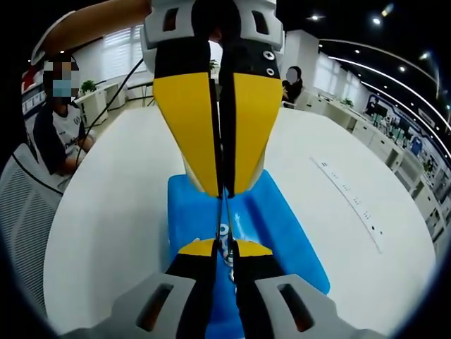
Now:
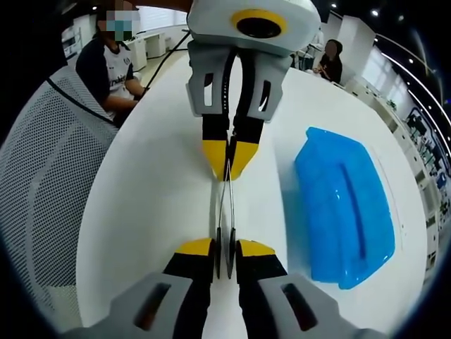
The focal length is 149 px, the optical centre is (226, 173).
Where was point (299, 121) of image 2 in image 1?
hidden
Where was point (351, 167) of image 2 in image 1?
[257, 197]
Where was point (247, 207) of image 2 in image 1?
[130, 256]
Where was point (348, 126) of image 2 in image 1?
[274, 146]
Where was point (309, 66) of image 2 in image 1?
hidden
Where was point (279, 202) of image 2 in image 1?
[157, 251]
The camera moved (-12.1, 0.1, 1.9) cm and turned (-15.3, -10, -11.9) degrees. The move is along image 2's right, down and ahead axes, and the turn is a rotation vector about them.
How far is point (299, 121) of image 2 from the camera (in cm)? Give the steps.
Same point in image 1: hidden, so can't triangulate
Depth by eye ≈ 23.9 cm
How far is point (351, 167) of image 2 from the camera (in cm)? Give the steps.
Same point in image 1: (257, 197)
Lens distortion: too large to triangulate
Depth by eye ≈ 17.3 cm
